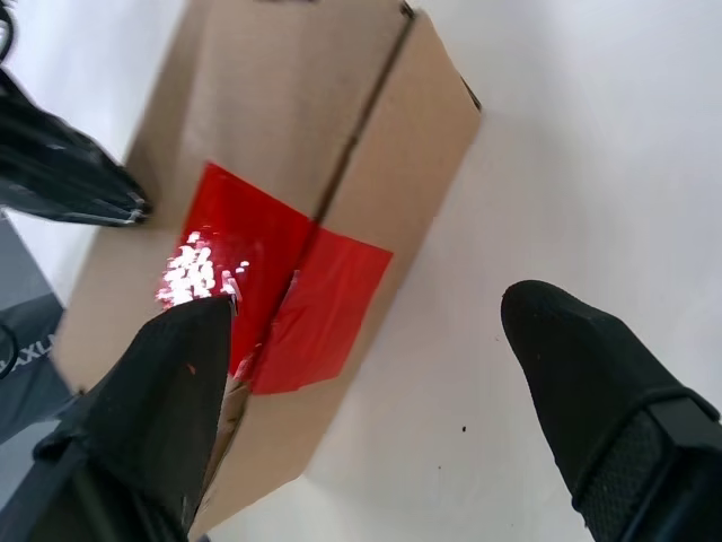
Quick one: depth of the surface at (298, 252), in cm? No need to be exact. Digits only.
11
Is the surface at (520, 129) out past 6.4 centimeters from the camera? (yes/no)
yes
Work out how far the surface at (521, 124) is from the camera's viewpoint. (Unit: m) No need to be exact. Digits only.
0.14
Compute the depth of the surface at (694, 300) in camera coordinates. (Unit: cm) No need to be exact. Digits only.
12
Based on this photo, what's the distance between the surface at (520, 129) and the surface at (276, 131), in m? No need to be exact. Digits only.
0.08
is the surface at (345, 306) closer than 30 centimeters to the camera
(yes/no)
yes
